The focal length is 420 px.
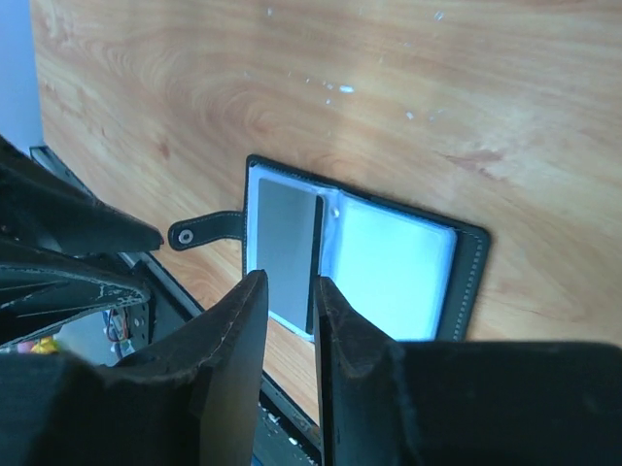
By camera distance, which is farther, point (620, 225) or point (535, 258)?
point (535, 258)

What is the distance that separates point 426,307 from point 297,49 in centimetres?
14.7

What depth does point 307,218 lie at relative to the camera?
0.231 meters

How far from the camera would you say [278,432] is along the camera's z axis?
1.045 ft

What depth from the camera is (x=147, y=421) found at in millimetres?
51

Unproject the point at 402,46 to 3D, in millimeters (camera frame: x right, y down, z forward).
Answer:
(39, -80, 178)

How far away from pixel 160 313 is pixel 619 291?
1.266 ft

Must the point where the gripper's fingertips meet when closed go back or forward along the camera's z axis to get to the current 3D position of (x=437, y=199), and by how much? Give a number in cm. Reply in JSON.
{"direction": "forward", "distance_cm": 3.3}

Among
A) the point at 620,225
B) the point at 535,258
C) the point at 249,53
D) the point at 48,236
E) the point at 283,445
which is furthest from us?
the point at 283,445

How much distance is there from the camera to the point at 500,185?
0.534ft

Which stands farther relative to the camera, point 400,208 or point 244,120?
point 244,120

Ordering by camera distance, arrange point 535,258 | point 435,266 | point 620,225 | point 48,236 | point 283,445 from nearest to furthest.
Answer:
point 620,225 → point 535,258 → point 435,266 → point 48,236 → point 283,445

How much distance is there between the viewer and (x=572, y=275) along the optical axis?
0.152 metres

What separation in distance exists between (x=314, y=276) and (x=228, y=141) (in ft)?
0.369

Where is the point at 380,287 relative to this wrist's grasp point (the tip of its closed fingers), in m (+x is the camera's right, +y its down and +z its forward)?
(0.042, 0.010, 0.057)

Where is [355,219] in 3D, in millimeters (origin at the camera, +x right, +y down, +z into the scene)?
(22, -7, 209)

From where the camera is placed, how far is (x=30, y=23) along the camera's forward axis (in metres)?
0.549

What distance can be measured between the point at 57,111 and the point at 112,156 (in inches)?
6.47

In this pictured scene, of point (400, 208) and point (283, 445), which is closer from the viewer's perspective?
point (400, 208)

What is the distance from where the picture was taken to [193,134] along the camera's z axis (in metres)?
0.308

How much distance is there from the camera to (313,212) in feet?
0.744

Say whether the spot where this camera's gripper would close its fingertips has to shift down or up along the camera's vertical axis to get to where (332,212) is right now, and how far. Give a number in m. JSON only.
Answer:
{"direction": "up", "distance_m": 0.028}

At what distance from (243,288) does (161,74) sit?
26.0 cm

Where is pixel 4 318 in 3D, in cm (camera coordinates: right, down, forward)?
(-14.5, 4.1, 19.4)

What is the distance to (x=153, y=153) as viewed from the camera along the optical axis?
1.188ft

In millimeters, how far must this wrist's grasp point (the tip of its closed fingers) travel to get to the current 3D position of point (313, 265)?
86
